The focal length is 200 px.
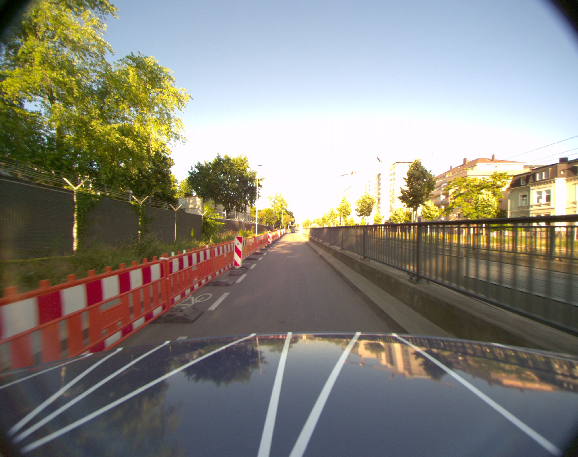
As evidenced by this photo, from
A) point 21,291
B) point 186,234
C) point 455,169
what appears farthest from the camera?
point 455,169

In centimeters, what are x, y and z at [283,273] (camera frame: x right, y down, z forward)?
(-26, 157, 754)

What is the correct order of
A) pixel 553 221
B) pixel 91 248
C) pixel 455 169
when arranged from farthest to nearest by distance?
pixel 455 169 > pixel 553 221 > pixel 91 248

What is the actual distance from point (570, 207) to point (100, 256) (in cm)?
5450

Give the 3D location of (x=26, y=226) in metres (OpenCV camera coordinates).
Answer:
(-6.29, -0.10, 4.84)

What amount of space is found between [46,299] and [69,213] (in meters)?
2.96

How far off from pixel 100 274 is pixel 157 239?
417 cm

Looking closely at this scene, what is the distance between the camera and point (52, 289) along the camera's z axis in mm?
4261

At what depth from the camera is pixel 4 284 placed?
3926 millimetres

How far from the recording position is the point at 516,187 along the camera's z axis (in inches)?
1510

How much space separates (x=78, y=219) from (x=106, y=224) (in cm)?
95

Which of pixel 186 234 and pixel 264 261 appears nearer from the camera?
pixel 264 261

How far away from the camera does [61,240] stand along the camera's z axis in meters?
5.60

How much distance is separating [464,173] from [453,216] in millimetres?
10602

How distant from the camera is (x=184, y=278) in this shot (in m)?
4.25

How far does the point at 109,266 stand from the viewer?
5.57 meters

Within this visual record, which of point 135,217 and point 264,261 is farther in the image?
point 264,261

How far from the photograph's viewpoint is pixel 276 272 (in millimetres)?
7592

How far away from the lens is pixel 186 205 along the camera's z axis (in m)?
48.3

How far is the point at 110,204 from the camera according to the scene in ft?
23.2

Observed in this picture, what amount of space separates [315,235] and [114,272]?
551 inches

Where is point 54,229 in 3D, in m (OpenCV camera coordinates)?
(-6.29, -0.03, 5.41)

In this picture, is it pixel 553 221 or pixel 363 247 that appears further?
pixel 553 221
